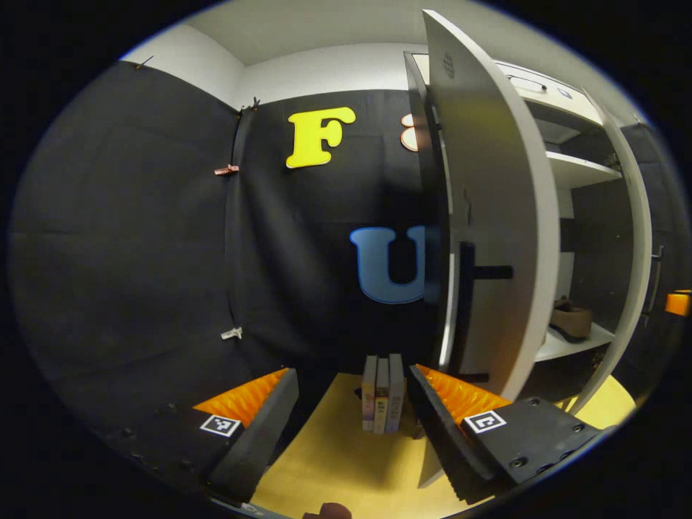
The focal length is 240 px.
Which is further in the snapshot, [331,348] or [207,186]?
[331,348]

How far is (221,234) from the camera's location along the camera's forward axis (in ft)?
2.633

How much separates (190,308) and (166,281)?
5.44 inches

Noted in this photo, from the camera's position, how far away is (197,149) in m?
0.646

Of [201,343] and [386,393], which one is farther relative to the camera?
[201,343]

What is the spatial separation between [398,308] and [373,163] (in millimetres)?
666

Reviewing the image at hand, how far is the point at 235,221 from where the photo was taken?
84.0 centimetres

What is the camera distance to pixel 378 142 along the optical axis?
2.704 ft

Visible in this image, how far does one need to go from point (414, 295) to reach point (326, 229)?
1.470 feet

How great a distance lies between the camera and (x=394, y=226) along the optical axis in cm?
84.7

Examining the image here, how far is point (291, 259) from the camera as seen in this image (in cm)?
89.2

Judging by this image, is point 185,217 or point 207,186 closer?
point 185,217

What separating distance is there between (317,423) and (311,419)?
0.106 ft

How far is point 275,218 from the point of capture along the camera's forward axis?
2.870 feet

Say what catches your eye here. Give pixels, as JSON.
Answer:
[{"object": "wooden floor", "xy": [336, 462]}]

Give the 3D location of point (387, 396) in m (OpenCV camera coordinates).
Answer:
(0.102, 0.387, 0.475)

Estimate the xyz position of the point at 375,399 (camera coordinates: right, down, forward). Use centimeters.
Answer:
(7.5, 40.6, 48.3)

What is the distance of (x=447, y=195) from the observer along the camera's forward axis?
33.3 cm
